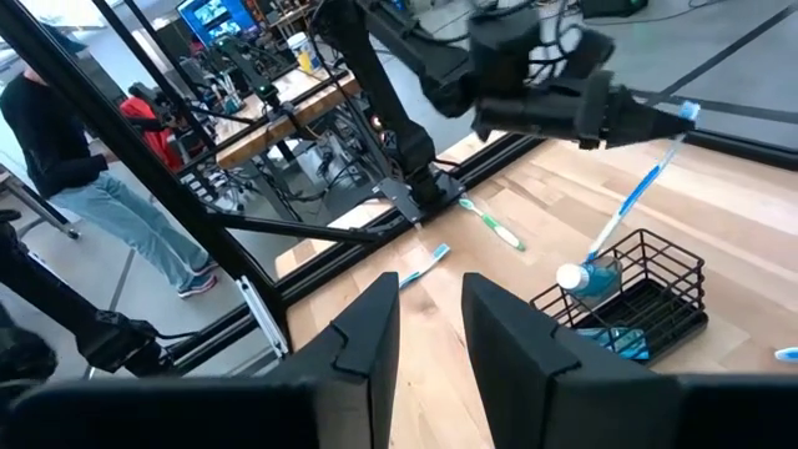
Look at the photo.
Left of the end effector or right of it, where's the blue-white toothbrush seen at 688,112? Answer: It's right for the blue-white toothbrush seen at 688,112.
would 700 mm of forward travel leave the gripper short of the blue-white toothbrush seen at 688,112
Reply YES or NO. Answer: NO.
